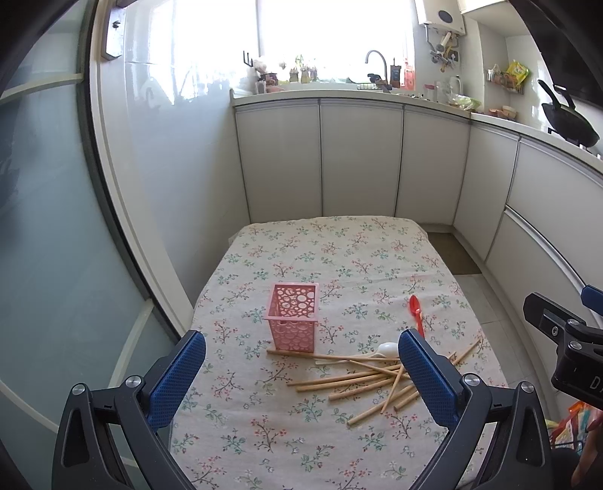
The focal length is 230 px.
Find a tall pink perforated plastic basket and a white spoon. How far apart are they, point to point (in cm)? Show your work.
Tall pink perforated plastic basket: pixel (300, 327), depth ≈ 34.5 cm
White spoon: pixel (388, 349), depth ≈ 37.4 cm
Offset in the image plane ≈ 16.5 cm
Depth offset = 37.4 - 34.5 = 2.9 cm
Total distance = √(offset in the image plane² + depth offset²) = √(16.5² + 2.9²) = 16.8 cm
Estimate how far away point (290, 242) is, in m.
0.678
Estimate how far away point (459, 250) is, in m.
1.145
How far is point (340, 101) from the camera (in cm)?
86.9
